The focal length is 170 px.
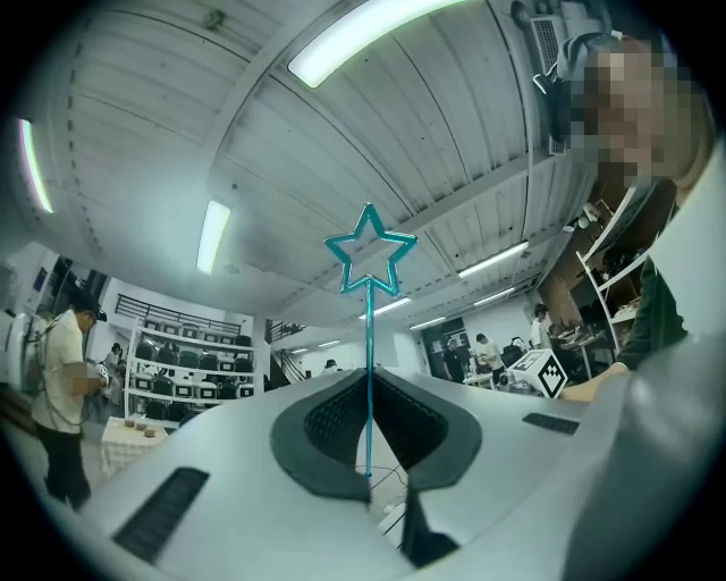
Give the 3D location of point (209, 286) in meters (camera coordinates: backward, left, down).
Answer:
(-2.472, 2.831, -0.025)

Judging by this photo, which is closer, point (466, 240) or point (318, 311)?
point (466, 240)

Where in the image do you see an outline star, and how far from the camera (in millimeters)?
(371, 260), 2280 millimeters

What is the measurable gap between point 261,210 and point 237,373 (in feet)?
8.029

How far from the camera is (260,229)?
68.42 inches

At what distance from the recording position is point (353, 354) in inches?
173.63

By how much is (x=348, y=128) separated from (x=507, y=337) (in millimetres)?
6124

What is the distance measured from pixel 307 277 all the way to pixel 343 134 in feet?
7.111

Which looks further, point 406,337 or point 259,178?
point 406,337

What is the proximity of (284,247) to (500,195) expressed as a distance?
2855 mm

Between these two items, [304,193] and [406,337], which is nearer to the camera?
[304,193]

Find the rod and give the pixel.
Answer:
(369, 339)

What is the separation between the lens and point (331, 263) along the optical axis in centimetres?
256.1

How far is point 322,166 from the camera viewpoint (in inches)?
49.93

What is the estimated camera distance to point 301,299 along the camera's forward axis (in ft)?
10.145

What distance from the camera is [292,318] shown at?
13.121ft

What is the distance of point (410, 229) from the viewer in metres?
1.913

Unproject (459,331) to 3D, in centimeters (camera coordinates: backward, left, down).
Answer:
(-456.8, -275.0, 128.9)

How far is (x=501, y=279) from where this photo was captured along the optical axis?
4128 millimetres
